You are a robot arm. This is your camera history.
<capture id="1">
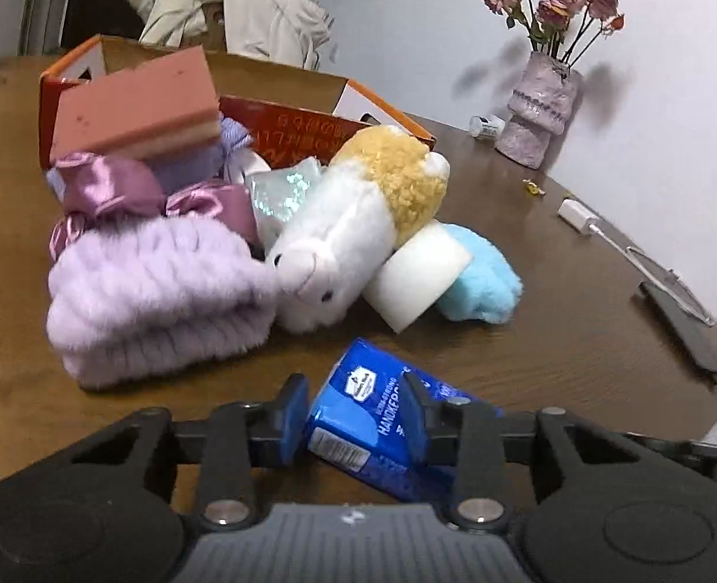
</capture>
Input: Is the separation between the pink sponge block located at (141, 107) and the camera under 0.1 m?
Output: No
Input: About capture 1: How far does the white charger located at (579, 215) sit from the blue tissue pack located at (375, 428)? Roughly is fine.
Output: Approx. 0.55 m
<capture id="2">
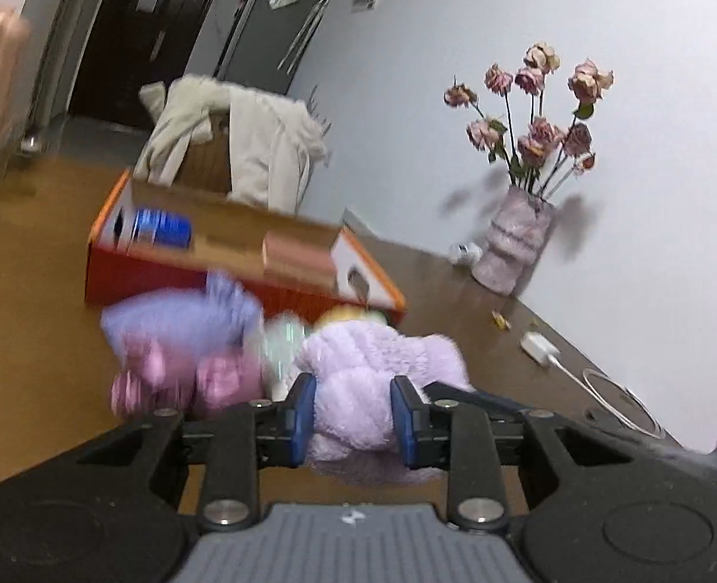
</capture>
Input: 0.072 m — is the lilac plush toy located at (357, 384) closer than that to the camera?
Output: No
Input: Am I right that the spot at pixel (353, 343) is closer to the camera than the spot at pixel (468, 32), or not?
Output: Yes
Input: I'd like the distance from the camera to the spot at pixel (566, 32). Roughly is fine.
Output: Approx. 0.93 m
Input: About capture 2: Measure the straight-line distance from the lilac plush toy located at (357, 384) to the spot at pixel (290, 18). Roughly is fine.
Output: Approx. 3.23 m
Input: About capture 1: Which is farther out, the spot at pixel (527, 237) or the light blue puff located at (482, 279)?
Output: The spot at pixel (527, 237)
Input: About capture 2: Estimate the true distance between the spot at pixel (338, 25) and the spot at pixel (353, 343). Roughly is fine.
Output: Approx. 2.76 m
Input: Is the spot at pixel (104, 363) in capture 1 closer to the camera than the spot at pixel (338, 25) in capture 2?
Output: Yes
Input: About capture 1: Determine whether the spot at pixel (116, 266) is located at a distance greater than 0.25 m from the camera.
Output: No
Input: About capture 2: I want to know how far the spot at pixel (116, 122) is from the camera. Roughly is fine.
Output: Approx. 3.92 m
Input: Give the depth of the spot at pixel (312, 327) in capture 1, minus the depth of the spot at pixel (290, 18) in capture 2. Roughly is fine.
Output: -2.44 m
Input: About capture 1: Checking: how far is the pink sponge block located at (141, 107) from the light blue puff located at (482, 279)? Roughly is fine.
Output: Approx. 0.23 m
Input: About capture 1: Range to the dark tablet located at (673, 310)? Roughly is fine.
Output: Approx. 0.44 m
